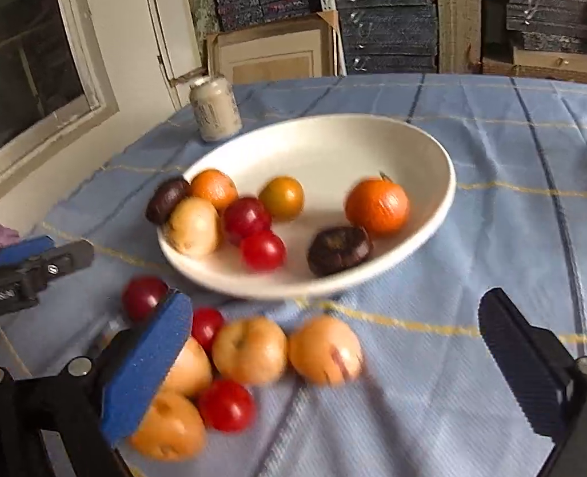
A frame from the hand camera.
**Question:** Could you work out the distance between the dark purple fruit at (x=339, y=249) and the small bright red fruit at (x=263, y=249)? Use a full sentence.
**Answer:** The distance separating the dark purple fruit at (x=339, y=249) and the small bright red fruit at (x=263, y=249) is roughly 2.1 in.

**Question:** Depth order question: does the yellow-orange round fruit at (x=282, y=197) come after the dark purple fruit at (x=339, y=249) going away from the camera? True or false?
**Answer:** True

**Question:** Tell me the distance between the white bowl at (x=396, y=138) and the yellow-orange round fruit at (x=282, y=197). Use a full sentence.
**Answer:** The distance of the white bowl at (x=396, y=138) from the yellow-orange round fruit at (x=282, y=197) is about 5.6 in.

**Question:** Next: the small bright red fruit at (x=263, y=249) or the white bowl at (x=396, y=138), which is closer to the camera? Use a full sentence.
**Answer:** Between the small bright red fruit at (x=263, y=249) and the white bowl at (x=396, y=138), the one more in the foreground is the small bright red fruit.

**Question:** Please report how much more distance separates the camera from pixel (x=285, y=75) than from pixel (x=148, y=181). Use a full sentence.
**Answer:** The additional distance from the camera to pixel (x=285, y=75), beyond pixel (x=148, y=181), is 34.6 in.

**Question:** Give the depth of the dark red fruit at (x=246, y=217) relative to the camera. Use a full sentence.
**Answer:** In this image, the depth of the dark red fruit at (x=246, y=217) is roughly 10.2 in.

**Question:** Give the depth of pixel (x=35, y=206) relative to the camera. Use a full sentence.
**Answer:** In camera coordinates, pixel (x=35, y=206) has a depth of 38.8 in.

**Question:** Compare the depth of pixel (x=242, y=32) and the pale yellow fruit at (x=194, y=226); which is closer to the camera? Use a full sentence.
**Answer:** Between pixel (x=242, y=32) and the pale yellow fruit at (x=194, y=226), the lens is nearest to the pale yellow fruit at (x=194, y=226).

